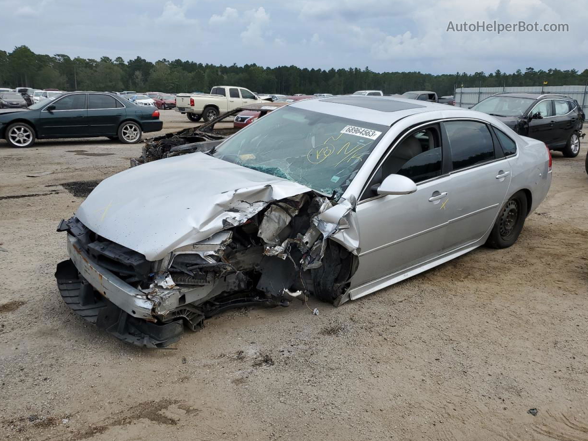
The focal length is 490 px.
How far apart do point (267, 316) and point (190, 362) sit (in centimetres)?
82

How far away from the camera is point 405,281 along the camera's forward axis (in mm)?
4672

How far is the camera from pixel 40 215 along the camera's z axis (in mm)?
6506

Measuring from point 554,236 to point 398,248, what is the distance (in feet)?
10.6

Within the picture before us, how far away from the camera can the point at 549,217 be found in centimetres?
711

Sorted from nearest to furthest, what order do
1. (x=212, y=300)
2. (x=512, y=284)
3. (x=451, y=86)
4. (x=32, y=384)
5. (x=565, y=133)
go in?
1. (x=32, y=384)
2. (x=212, y=300)
3. (x=512, y=284)
4. (x=565, y=133)
5. (x=451, y=86)

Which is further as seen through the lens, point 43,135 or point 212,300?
point 43,135

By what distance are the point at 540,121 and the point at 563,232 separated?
6.38 m

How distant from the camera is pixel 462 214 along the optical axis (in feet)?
15.2

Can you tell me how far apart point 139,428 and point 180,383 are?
0.43m

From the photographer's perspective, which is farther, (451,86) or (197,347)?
(451,86)

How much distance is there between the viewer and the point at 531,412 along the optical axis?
2930mm

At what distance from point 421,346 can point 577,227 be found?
4.32 meters

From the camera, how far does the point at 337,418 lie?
2791 millimetres

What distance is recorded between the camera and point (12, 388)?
9.55 feet

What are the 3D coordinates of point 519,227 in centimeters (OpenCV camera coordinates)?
(264, 9, 570)

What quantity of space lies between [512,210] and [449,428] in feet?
11.1

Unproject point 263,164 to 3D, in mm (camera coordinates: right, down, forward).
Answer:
(-264, -489, 4228)

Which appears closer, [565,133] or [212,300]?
[212,300]

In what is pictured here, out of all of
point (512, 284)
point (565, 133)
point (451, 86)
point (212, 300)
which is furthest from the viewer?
point (451, 86)

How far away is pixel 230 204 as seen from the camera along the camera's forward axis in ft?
11.0

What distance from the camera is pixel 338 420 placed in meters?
2.78

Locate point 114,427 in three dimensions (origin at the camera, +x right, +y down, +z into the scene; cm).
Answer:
(-97, 112, 264)
